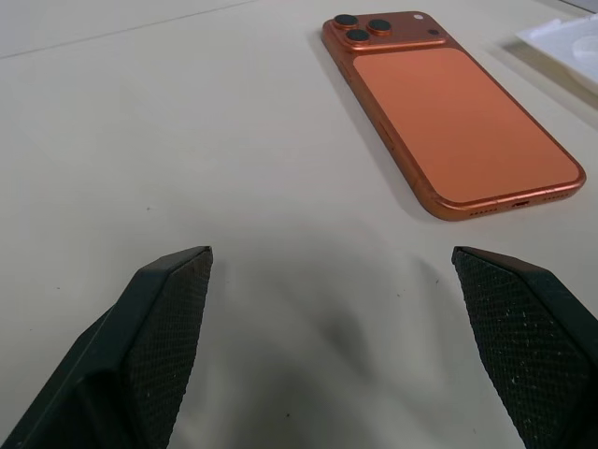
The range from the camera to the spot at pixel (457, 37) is 246 millimetres.
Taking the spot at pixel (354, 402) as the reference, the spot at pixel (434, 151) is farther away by 52 millimetres.
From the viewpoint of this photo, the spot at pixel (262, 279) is 123 millimetres away.
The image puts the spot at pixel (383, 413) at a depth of 101 millimetres.
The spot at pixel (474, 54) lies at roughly 234 millimetres from the camera.
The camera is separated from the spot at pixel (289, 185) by 152 millimetres.
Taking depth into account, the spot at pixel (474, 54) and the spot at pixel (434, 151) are 124 millimetres apart.
